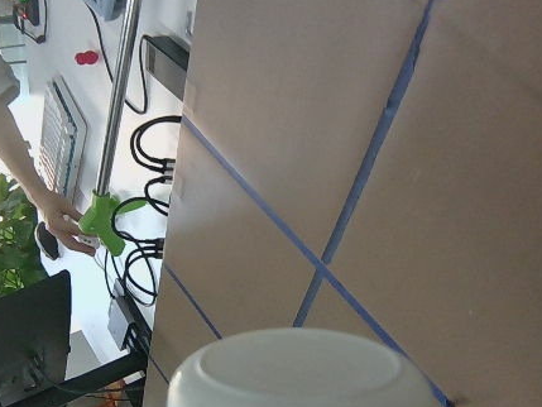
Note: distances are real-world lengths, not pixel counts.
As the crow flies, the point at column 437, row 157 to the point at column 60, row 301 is 78 centimetres.
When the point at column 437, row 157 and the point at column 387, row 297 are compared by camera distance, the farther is the point at column 387, row 297.
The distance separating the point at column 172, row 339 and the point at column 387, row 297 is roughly 47 centimetres.
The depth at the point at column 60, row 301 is 98 centimetres.
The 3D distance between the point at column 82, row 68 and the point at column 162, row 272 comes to 42 centimetres.
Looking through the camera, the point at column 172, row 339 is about 85 centimetres away.
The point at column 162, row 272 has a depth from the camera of 81 centimetres.
